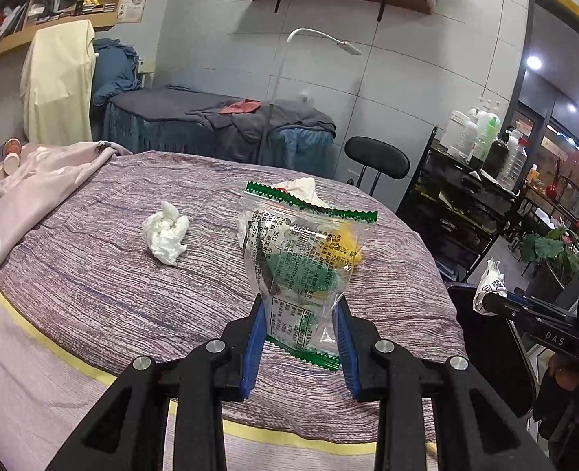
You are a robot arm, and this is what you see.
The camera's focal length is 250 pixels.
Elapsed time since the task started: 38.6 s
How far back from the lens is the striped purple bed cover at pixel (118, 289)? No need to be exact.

21 centimeters

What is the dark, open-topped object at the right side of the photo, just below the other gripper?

It is a black bin.

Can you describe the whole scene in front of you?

You are in a tiled room, with your black and blue gripper holding a clear plastic bag with green edges over a bed with a wrinkled, striped cover. Crumpled white material lies on the bed, and another robotic gripper on the right holds a crumpled piece over a dark bin. Behind are a second bed with dark covers, a black stool, a lamp and a black shelf unit with bottles on top.

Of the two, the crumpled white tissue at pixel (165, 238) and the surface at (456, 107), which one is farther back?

the surface at (456, 107)

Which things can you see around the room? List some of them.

Beds, plastic bag, crumpled white material, lamp, black stool, bottles, shelf unit, bin, plant

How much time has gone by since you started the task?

38.6 s

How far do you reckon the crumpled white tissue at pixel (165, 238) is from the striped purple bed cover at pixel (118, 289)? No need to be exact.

8 centimeters

